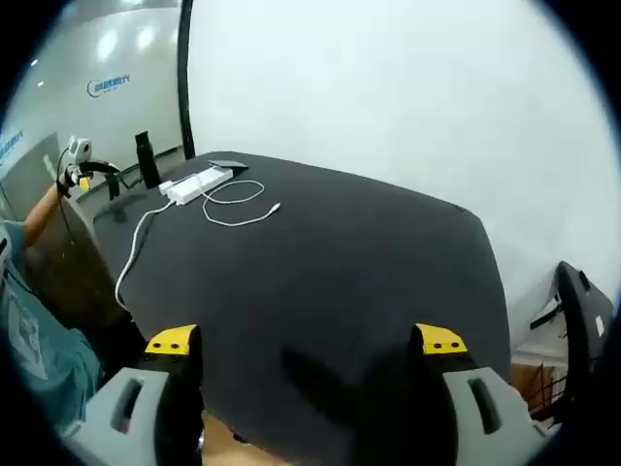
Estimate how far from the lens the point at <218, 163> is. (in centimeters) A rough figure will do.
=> Roughly 58 centimetres.
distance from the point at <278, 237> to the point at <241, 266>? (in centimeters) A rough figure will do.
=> Roughly 9 centimetres.
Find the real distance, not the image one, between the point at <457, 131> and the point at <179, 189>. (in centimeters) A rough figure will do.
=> Roughly 79 centimetres.
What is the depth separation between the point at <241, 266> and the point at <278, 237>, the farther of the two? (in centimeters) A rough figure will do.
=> Roughly 6 centimetres.
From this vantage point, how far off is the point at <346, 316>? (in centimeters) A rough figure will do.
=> Roughly 25 centimetres.
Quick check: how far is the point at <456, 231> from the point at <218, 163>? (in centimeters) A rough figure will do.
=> Roughly 70 centimetres.
